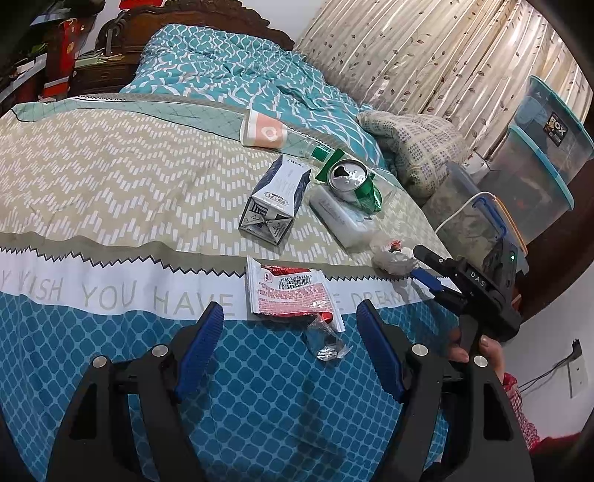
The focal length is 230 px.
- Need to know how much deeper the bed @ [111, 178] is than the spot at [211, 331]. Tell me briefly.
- The bed @ [111, 178] is farther by 3.3 inches.
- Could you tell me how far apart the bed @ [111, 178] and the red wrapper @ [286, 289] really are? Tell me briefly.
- Around 8.8 inches, point to point.
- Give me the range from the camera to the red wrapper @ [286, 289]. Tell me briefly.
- Close to 7.8 inches.
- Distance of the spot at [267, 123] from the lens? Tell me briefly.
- Roughly 15.4 inches.
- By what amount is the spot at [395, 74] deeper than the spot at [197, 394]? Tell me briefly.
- Around 39.7 inches, I think.
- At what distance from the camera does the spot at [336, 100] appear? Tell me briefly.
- The camera is 39.2 inches from the spot at [336, 100].
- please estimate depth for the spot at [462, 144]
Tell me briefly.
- The spot at [462, 144] sits about 30.7 inches away.
